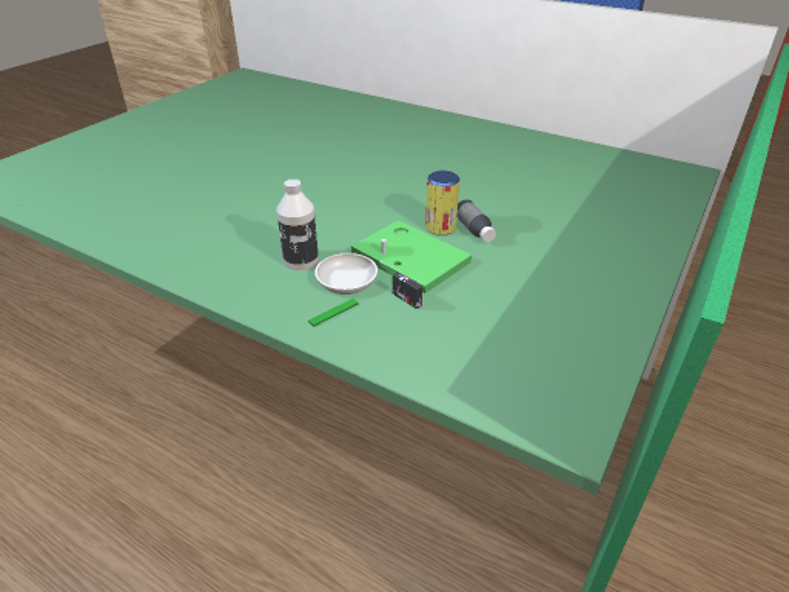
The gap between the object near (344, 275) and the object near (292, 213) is 0.020 metres.
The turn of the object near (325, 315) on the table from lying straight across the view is 40 deg.
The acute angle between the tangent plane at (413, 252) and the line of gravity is 90 deg.
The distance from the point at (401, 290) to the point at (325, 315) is 0.143 metres.
